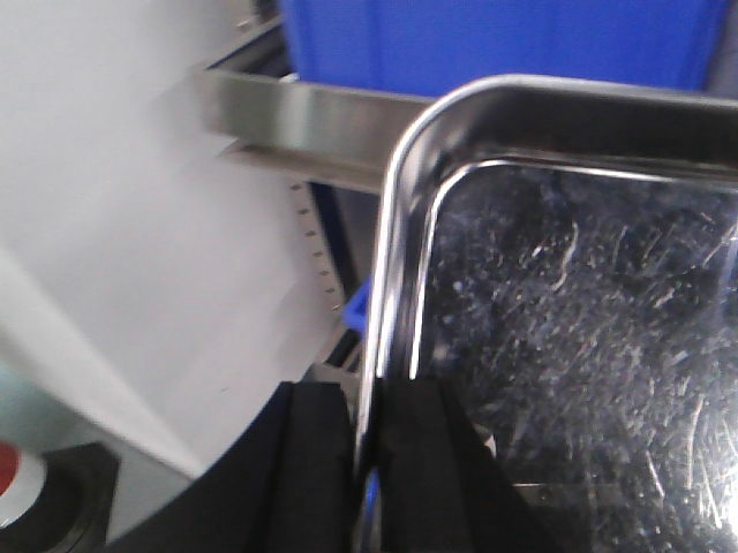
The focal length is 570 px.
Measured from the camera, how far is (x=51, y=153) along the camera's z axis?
60.4 cm

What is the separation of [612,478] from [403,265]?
73 millimetres

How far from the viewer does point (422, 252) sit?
0.156m

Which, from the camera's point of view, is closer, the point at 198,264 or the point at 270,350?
the point at 198,264

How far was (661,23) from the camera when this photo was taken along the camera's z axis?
39.8 centimetres

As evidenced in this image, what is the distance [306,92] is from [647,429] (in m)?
0.492

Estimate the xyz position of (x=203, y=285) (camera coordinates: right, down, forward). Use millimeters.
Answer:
(-225, 49, 844)

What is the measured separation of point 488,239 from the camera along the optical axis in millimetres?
156

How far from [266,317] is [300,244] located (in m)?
0.144

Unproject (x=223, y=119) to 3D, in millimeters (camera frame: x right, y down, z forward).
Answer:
(-156, -156, 672)

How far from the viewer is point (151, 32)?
64.8 cm

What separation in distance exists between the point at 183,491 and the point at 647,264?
131 millimetres

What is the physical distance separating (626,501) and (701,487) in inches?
0.76

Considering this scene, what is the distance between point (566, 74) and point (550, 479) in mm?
388

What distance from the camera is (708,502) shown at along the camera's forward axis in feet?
0.458

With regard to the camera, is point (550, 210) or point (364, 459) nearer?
point (364, 459)

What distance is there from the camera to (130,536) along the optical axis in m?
0.065

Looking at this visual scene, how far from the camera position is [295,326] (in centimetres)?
109.9

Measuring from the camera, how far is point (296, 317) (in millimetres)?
1089

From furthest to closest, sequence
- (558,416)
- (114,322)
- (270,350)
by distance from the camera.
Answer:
(270,350), (114,322), (558,416)

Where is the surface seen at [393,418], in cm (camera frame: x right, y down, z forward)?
(0.6, 2.8, 9.6)

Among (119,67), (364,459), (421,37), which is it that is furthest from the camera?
(119,67)

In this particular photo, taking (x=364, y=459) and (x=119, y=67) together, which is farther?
(x=119, y=67)
